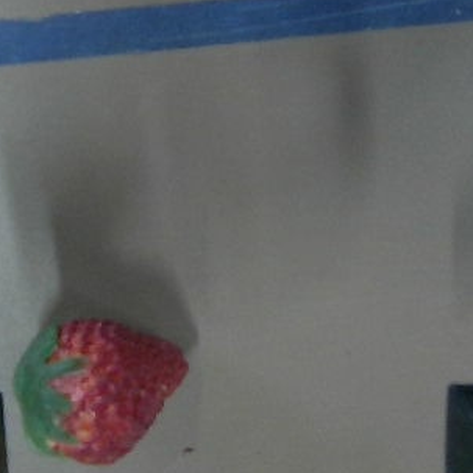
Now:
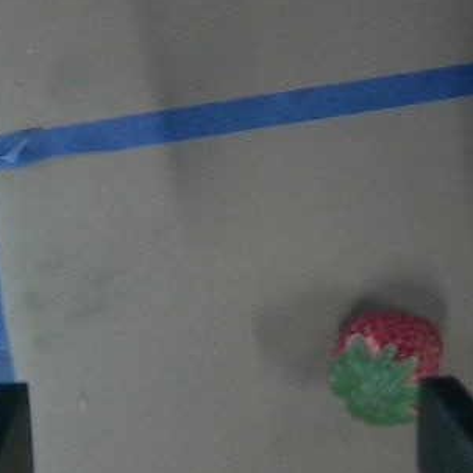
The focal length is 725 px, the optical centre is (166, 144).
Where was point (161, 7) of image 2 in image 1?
out of view
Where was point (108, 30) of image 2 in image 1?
out of view
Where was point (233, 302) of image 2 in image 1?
out of view
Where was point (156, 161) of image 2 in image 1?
out of view
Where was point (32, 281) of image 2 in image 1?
out of view
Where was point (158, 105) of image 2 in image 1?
out of view
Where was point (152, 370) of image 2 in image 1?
out of view
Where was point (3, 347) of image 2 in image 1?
out of view
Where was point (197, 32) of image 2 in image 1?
out of view
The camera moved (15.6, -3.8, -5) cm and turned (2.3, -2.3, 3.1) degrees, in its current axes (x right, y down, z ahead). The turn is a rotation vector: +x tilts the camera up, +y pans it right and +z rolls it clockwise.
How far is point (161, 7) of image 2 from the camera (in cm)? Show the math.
Same point in image 1: out of view, so can't triangulate
Depth by eye: about 20.8 cm
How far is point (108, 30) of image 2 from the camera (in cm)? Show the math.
Same point in image 1: out of view, so can't triangulate
Depth by eye: about 20.9 cm
